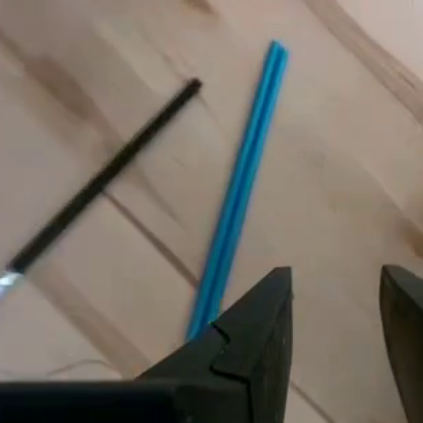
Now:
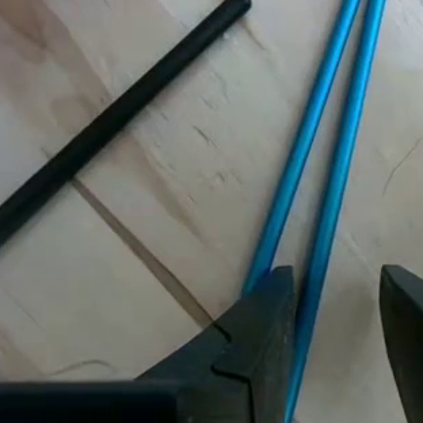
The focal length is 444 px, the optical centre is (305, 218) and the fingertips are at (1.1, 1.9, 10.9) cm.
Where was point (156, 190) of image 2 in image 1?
[153, 197]
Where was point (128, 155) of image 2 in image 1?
[134, 176]
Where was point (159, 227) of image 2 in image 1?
[155, 218]
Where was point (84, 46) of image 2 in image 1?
[106, 114]
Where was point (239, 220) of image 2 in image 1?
[204, 213]
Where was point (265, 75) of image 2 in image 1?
[212, 125]
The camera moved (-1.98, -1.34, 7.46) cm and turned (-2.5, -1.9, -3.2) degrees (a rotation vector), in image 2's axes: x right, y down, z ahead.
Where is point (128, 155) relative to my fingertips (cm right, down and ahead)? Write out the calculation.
In image 1: (134, 176)
Lens distortion: small
With the camera's turn undone = (134, 176) rotated by (2.5, 1.9, 3.2) degrees = (153, 148)
Shift in x = 153 − 128 = 25 px
Pixels from centre = 153 − 305 = -152 px
Depth = (focal length × move right − pixels from centre × move ahead) / shift = (444 × (-1.98) − (-152) × 7.46) / 25 = (-879.12 − (-1133.92)) / 25 = 254.8 / 25 = 10.2 cm
Right of the camera = (x − centre x) × depth / focal length = (128 − 305) × 10.2 / 444 = -4.1 cm
Down from the camera = (y − centre y) × depth / focal length = (155 − 218) × 10.2 / 444 = -1.4 cm
From the fingertips = (right, down, depth) − fingertips = (-4.1, -1.4, 10.2) − (1.1, 1.9, 10.9) = (-5.2, -3.3, -0.7) cm
If I closed now, would that point be between the fingertips? no
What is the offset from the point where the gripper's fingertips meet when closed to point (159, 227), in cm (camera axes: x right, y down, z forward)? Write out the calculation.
In image 1: (155, 218)
Lens distortion: small
With the camera's turn undone = (155, 218) rotated by (2.5, 1.9, 3.2) degrees = (172, 191)
Shift in y = 191 − 227 = -36 px
Pixels from centre = 191 − 218 = -27 px
Depth = (focal length × move down − pixels from centre × move ahead) / shift = (444 × (-1.34) − (-27) × 7.46) / (-36) = (-594.96 − (-201.42)) / (-36) = -393.54 / (-36) = 10.9 cm
Right of the camera = (x − centre x) × depth / focal length = (159 − 305) × 10.9 / 444 = -3.6 cm
Down from the camera = (y − centre y) × depth / focal length = (227 − 218) × 10.9 / 444 = 0.2 cm
From the fingertips = (right, down, depth) − fingertips = (-3.6, 0.2, 10.9) − (1.1, 1.9, 10.9) = (-4.7, -1.7, 0.0) cm
If I closed now, would that point be between the fingertips? maybe
